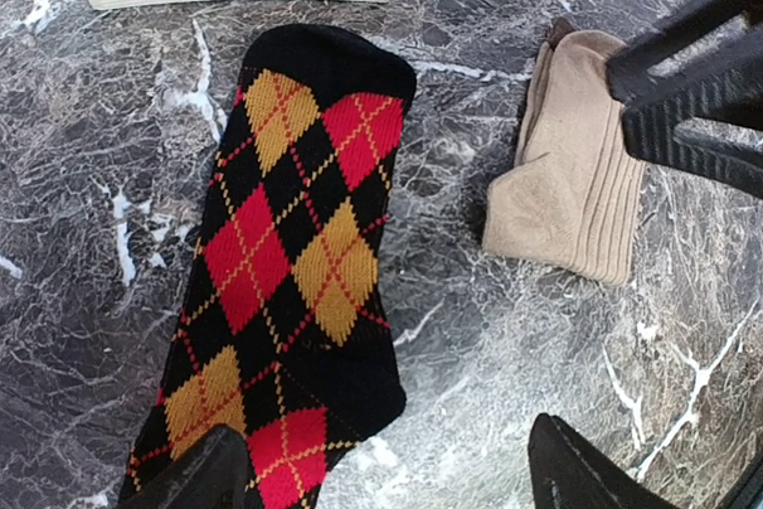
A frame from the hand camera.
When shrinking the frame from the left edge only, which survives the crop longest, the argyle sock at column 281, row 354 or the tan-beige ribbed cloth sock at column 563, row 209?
the tan-beige ribbed cloth sock
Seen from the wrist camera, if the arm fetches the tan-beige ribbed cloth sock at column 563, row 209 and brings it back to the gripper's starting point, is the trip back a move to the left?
yes
